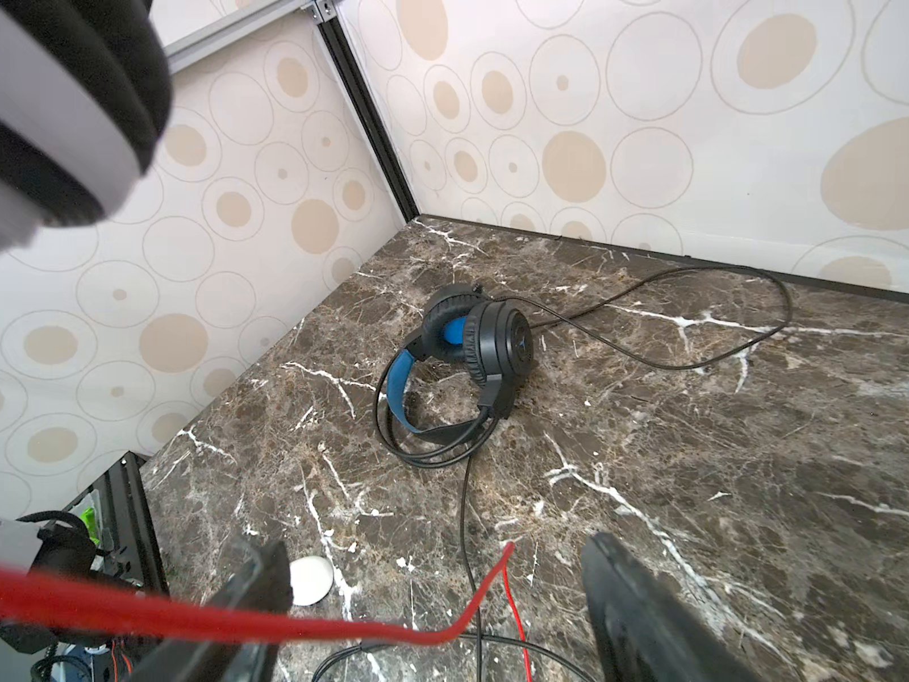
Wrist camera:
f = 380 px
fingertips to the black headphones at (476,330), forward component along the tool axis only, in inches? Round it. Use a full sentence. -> The along-axis distance from the fingertips to the black headphones at (476,330) works out to 13 inches.
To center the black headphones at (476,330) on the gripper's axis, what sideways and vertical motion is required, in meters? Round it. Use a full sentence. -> Aligning the claw with the black headphones at (476,330) in gripper coordinates takes 0.05 meters right and 0.10 meters down.
